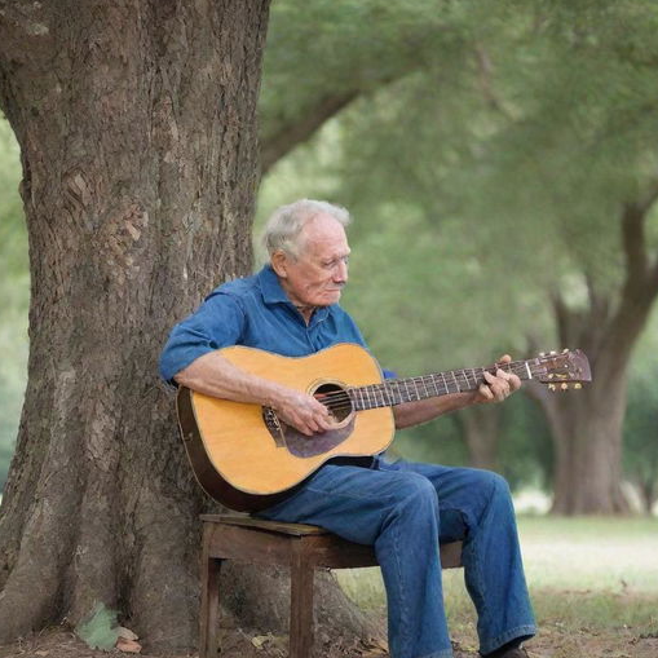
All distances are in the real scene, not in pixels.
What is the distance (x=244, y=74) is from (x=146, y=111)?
19.9 inches

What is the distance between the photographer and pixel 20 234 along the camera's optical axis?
18.5m

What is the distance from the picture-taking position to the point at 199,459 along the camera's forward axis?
4740mm

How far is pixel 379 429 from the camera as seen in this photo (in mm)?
4933

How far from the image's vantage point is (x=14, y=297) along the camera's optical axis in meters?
23.1

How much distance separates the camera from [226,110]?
5.79 meters

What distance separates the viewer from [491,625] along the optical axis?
4782 millimetres

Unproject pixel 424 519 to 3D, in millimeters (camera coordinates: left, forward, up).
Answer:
(-328, 4516, -651)

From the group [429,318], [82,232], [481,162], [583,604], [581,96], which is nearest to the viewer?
[82,232]

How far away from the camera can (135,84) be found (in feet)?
18.5

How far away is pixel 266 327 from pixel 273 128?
11.6 meters

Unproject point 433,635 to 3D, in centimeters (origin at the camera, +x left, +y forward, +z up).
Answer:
(-35, 444, -103)

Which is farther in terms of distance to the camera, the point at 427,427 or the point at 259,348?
the point at 427,427

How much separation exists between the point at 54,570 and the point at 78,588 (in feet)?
0.42

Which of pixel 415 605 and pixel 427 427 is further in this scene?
pixel 427 427

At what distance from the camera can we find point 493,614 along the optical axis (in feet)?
15.7

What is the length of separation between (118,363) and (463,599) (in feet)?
9.53

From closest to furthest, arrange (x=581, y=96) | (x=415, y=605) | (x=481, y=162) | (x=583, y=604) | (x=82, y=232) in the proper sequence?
(x=415, y=605), (x=82, y=232), (x=583, y=604), (x=581, y=96), (x=481, y=162)

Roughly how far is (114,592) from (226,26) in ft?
8.10

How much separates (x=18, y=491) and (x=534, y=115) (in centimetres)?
1209

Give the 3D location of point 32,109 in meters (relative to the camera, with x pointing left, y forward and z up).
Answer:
(1.28, 5.74, 0.95)

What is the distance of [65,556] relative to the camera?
5305mm

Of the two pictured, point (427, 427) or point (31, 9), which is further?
point (427, 427)
